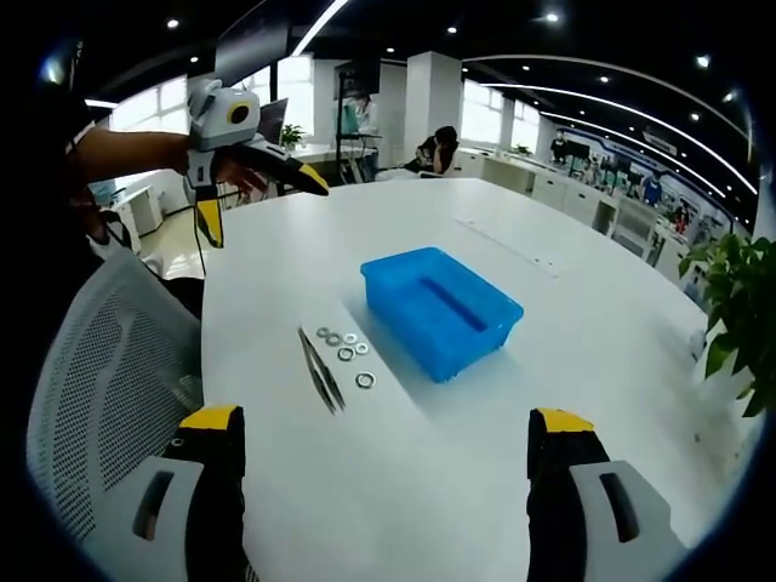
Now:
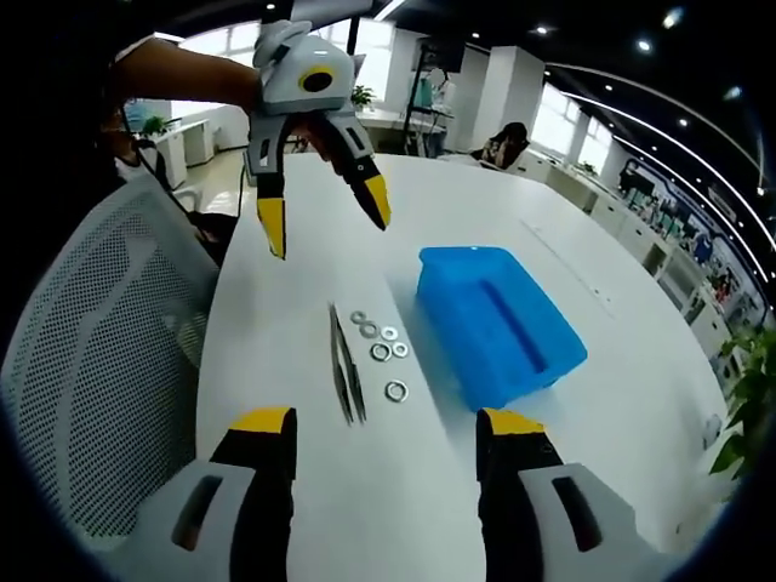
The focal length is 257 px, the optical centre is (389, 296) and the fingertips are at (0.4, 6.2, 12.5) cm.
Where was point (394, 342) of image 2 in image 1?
[356, 344]
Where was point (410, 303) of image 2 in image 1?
[363, 312]
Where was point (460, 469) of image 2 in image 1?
[433, 432]
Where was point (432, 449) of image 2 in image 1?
[405, 419]
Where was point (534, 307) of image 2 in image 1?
[468, 286]
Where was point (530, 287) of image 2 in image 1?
[461, 272]
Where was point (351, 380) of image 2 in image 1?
[327, 379]
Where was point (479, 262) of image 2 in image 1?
[414, 263]
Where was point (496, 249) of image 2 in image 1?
[428, 248]
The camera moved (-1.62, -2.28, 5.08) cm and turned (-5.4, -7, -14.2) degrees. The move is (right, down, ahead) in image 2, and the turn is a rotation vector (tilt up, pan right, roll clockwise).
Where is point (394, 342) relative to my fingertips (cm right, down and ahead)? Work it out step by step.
Match in image 1: (356, 344)
Lens distortion: small
With the camera's turn undone = (356, 344) rotated by (5.4, 7, 14.2) degrees = (380, 314)
Shift in y = 314 − 342 = -28 px
Pixels from centre = 314 − 296 = 18 px
Depth = (focal length × move down − pixels from centre × move ahead) ÷ shift = (257 × (-2.28) − 18 × 5.08) ÷ (-28) = (-585.96 − 91.44) ÷ (-28) = -677.4 ÷ (-28) = 24.2 cm
Right of the camera = (x − centre x) × depth ÷ focal length = (394 − 389) × 24.2 ÷ 257 = 0.5 cm
Down from the camera = (y − centre y) × depth ÷ focal length = (342 − 296) × 24.2 ÷ 257 = 4.3 cm
From the fingertips = (right, down, depth) − fingertips = (0.5, 4.3, 24.2) − (0.4, 6.2, 12.5) = (0.1, -1.9, 11.7) cm
Between the fingers? no
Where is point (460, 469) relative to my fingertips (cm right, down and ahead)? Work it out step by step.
Match in image 1: (433, 432)
Lens distortion: too large to triangulate
Depth ≈ 15.5 cm
Right of the camera ≈ 5.2 cm
Down from the camera ≈ 13.0 cm
From the fingertips = (right, down, depth) − fingertips = (5.2, 13.0, 15.5) − (0.4, 6.2, 12.5) = (4.8, 6.8, 3.0) cm
Between the fingers? no
